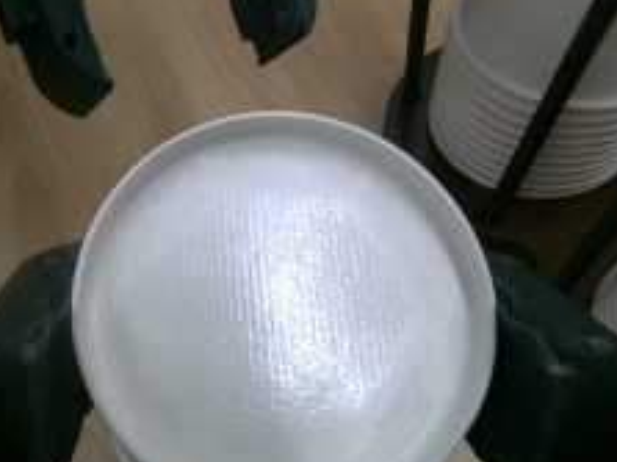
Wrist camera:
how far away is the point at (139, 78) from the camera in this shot 29.0 cm
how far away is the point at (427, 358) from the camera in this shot 8.2 cm
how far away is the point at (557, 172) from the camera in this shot 22.3 cm
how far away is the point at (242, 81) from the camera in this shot 28.7 cm
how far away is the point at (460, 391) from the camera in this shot 8.0 cm
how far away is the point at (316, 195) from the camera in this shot 8.9 cm
